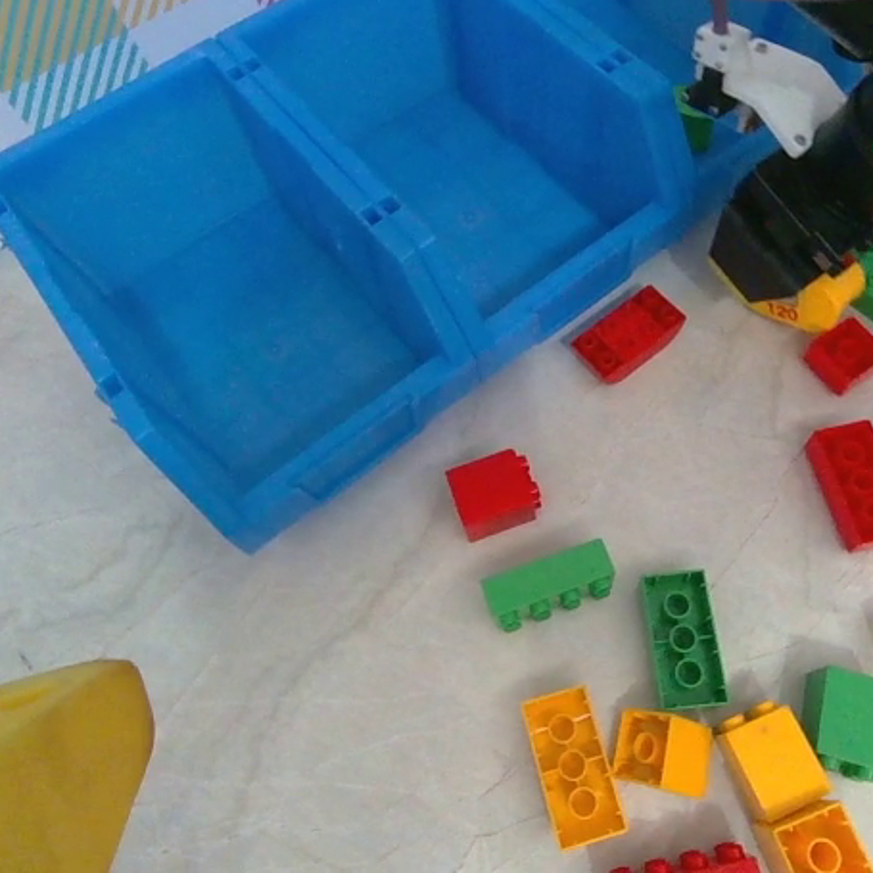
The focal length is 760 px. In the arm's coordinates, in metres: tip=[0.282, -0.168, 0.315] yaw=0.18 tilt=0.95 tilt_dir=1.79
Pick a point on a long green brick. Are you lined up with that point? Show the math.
Long green brick: pixel (685, 651)
Where the gripper would land if lowered vertically: (553, 785)
Offset right in the image: about 0.064 m
Offset up in the image: about 0.056 m
Image right, in the arm's axes = (cos(yaw), sin(yaw)) = (cos(0.18), sin(0.18)) = (0.984, 0.179)
Image up, in the arm's axes = (-sin(yaw), cos(yaw)) = (-0.179, 0.984)
Move = offset right * image right + offset up * image up = 0.064 * (0.984, 0.179) + 0.056 * (-0.179, 0.984) = (0.053, 0.067) m
New position = tip + move = (0.282, -0.168) + (0.053, 0.067) = (0.335, -0.101) m
Length of the move = sqrt(0.053^2 + 0.067^2) = 0.085 m
Lined up (within 0.02 m)? 0.085 >= 0.02, so no
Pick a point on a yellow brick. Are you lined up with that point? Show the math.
Yellow brick: pixel (774, 766)
Where the gripper would land if lowered vertically: (553, 785)
Offset right in the image: about 0.096 m
Offset up in the image: about 0.006 m
Image right, in the arm's axes = (cos(yaw), sin(yaw)) = (cos(0.18), sin(0.18)) = (0.984, 0.179)
Image up, in the arm's axes = (-sin(yaw), cos(yaw)) = (-0.179, 0.984)
Move = offset right * image right + offset up * image up = 0.096 * (0.984, 0.179) + 0.006 * (-0.179, 0.984) = (0.093, 0.023) m
New position = tip + move = (0.282, -0.168) + (0.093, 0.023) = (0.375, -0.145) m
Length of the move = sqrt(0.093^2 + 0.023^2) = 0.096 m
Lined up (within 0.02 m)? 0.096 >= 0.02, so no
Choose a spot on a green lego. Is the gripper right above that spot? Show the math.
Green lego: pixel (847, 705)
Where the gripper would land if lowered vertically: (553, 785)
Offset right in the image: about 0.131 m
Offset up in the image: about 0.030 m
Image right, in the arm's axes = (cos(yaw), sin(yaw)) = (cos(0.18), sin(0.18)) = (0.984, 0.179)
Image up, in the arm's axes = (-sin(yaw), cos(yaw)) = (-0.179, 0.984)
Move = offset right * image right + offset up * image up = 0.131 * (0.984, 0.179) + 0.030 * (-0.179, 0.984) = (0.124, 0.053) m
New position = tip + move = (0.282, -0.168) + (0.124, 0.053) = (0.406, -0.115) m
Length of the move = sqrt(0.124^2 + 0.053^2) = 0.135 m
Lined up (within 0.02 m)? 0.135 >= 0.02, so no
